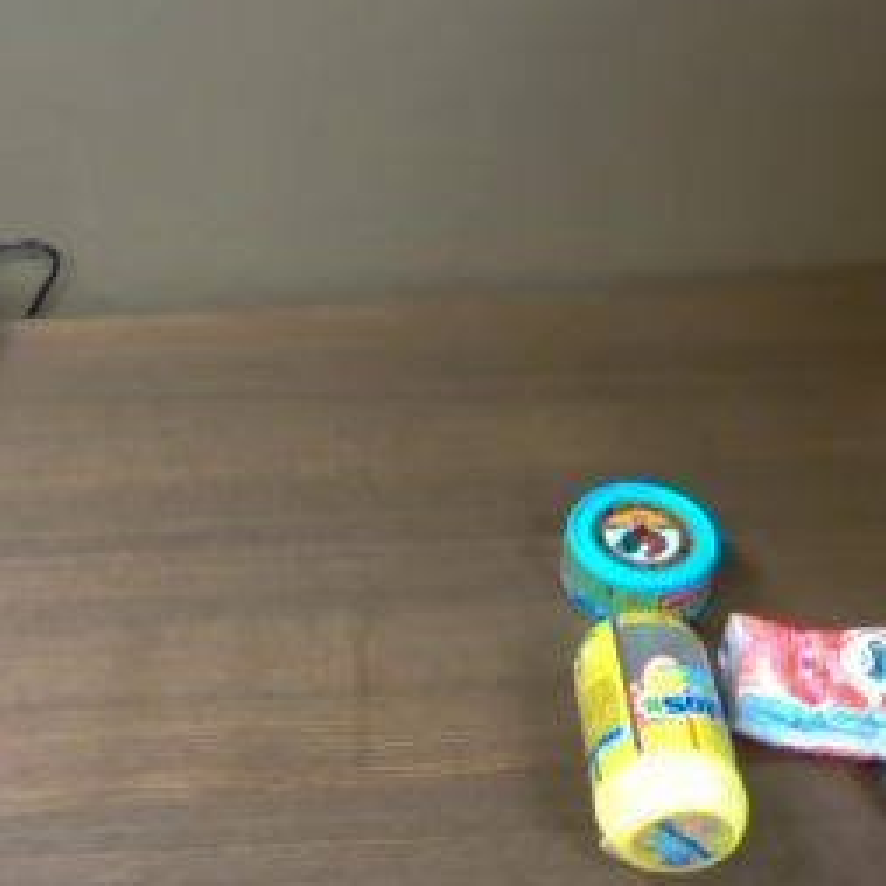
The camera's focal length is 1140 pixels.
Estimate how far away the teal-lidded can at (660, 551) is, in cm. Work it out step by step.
Actual size ~ 7.3 cm
Edges: (565, 551), (719, 551)
Apparent size = 719 - 565 = 154 px
Depth = focal length * actual size / apparent size = 1140 * 7.3 / 154 = 54.0 cm
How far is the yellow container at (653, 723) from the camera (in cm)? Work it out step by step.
Actual size ~ 9.8 cm
Edges: (634, 615), (684, 869)
Apparent size = sqrt((684 - 634)**2 + (869 - 615)**2) = 259 px
Depth = focal length * actual size / apparent size = 1140 * 9.8 / 259 = 43.1 cm
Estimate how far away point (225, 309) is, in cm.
80.3
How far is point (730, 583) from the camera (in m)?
0.57
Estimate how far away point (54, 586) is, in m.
0.57
